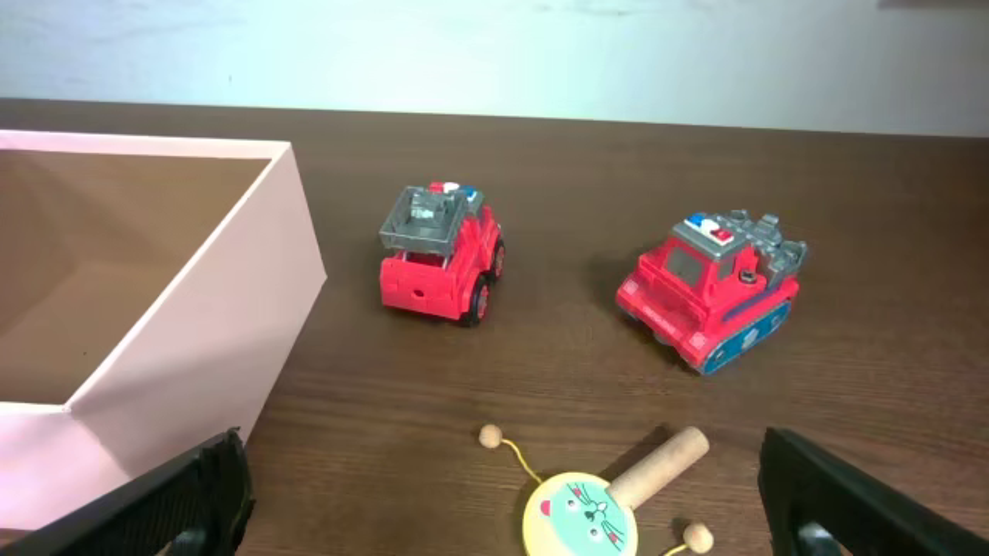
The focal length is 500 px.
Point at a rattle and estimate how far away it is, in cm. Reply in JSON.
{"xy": [595, 507], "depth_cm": 22.2}
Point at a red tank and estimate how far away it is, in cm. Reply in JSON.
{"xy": [714, 291], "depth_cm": 26.5}
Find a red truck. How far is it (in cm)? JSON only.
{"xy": [444, 254], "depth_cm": 27.5}
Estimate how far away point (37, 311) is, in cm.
32.5
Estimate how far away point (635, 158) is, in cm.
50.6
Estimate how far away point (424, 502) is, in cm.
23.5
